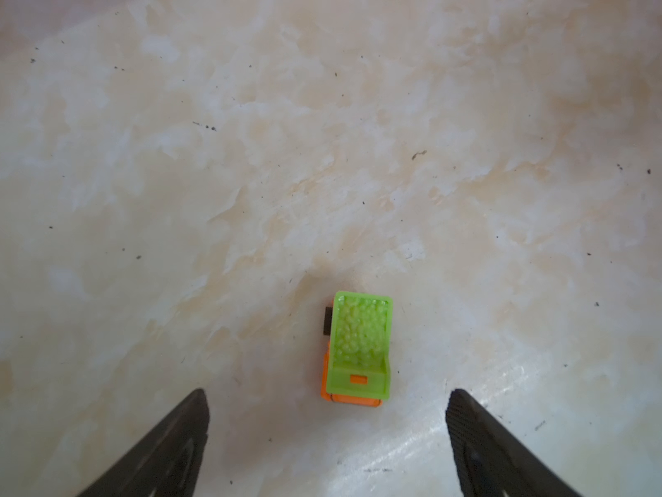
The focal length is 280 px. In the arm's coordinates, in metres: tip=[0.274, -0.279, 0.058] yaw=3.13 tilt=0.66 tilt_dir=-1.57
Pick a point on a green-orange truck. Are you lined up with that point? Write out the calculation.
Green-orange truck: at (357, 350)
Going straight down, the gripper lands at: (327, 388)
Offset right in the image ≈ 0.013 m
Offset up in the image ≈ 0.013 m
Image right, in the arm's axes = (cos(yaw), sin(yaw)) = (cos(3.13), sin(3.13)) = (-1.000, 0.012)
Image up, in the arm's axes = (-sin(yaw), cos(yaw)) = (-0.012, -1.000)
Move = offset right * image right + offset up * image up = 0.013 * (-1.000, 0.012) + 0.013 * (-0.012, -1.000) = (-0.013, -0.013) m
New position = tip + move = (0.274, -0.279) + (-0.013, -0.013) = (0.261, -0.292) m
Length of the move = sqrt((-0.013)^2 + (-0.013)^2) = 0.018 m
Lined up (within 0.02 m)? 0.018 < 0.02, so yes
